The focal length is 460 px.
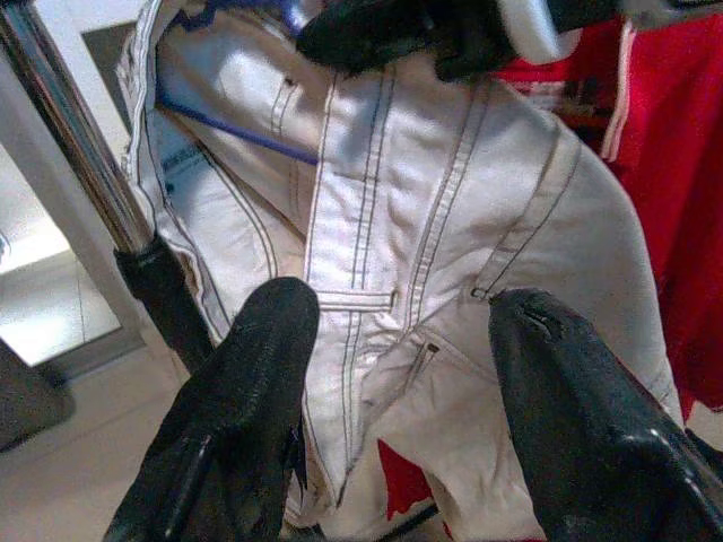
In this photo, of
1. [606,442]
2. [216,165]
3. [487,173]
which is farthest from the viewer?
[216,165]

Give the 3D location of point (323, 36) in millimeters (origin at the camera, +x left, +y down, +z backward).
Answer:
(21, -111, -214)

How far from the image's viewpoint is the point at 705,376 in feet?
1.27

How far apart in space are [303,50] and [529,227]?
0.15 meters

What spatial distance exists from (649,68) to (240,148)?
0.26m

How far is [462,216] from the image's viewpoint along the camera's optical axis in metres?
0.25

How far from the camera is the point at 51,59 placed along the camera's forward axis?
7.85 inches

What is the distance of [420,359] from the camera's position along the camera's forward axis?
33.7cm

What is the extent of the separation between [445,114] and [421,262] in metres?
0.08

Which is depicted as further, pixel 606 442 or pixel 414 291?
pixel 414 291

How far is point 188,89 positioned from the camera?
30.3cm

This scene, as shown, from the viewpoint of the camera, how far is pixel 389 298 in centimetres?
27.8

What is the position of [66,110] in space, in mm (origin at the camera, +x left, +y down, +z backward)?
(143, -77, -213)

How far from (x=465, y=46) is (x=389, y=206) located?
0.302ft

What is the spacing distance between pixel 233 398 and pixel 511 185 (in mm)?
213

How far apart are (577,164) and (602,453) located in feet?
0.68

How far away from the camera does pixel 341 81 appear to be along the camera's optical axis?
0.776 ft

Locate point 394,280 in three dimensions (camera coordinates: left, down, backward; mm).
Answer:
(-16, 5, -275)

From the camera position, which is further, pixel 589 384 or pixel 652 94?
pixel 652 94

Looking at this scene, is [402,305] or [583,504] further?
[402,305]

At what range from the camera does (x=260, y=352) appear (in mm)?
72

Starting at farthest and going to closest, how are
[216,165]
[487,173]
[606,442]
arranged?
[216,165] → [487,173] → [606,442]

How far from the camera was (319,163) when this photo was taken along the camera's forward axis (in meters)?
0.26
